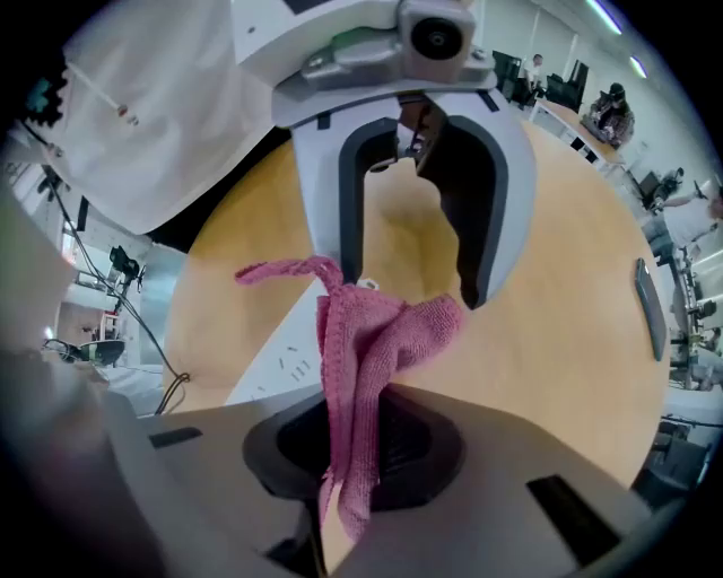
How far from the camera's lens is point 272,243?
178mm

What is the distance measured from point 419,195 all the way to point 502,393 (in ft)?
0.687

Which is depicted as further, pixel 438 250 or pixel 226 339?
pixel 226 339

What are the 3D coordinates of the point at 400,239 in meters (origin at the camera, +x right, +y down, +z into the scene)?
(0.040, -0.054, 0.153)

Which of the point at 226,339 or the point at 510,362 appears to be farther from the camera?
the point at 226,339

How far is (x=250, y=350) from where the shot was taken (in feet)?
0.550

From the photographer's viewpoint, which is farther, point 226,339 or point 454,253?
point 226,339

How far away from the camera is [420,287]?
0.144 meters

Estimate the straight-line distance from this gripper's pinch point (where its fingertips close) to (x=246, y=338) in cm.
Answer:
13.4

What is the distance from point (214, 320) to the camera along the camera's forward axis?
0.185 meters

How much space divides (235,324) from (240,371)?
0.056 m

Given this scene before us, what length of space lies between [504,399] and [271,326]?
240 mm

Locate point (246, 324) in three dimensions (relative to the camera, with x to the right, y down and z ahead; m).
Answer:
(-0.125, 0.031, 0.173)

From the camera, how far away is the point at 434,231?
149 millimetres

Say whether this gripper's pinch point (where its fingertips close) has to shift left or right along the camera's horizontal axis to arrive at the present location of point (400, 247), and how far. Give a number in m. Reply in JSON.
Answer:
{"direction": "right", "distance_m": 0.046}

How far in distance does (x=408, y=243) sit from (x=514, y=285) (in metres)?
0.112

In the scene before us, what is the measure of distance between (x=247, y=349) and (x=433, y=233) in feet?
0.751

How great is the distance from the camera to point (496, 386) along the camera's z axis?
120 mm

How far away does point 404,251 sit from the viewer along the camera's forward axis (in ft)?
0.496

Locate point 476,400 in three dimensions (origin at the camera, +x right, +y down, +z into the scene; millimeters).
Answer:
(106, 93, 122)

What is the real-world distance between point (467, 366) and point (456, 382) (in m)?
0.016

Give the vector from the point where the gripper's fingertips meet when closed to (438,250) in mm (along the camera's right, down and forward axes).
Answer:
(82, -96, 40)

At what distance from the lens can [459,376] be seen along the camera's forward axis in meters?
0.128

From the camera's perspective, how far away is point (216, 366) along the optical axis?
0.177 m
